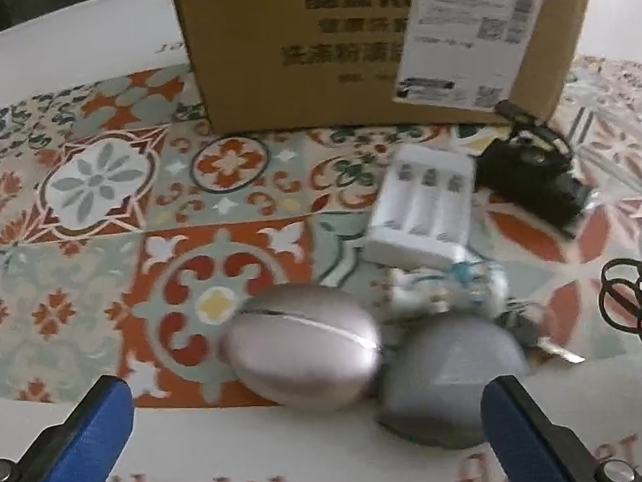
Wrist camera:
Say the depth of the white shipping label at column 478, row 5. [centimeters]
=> About 19.7 cm.
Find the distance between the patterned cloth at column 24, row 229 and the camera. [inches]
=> About 9.8 in.
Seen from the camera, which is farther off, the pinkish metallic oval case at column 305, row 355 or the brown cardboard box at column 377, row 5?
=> The brown cardboard box.
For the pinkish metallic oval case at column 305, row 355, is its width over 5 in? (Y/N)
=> N.
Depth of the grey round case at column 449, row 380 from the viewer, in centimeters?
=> About 14.8 cm.
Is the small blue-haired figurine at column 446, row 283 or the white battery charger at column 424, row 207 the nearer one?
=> The small blue-haired figurine.
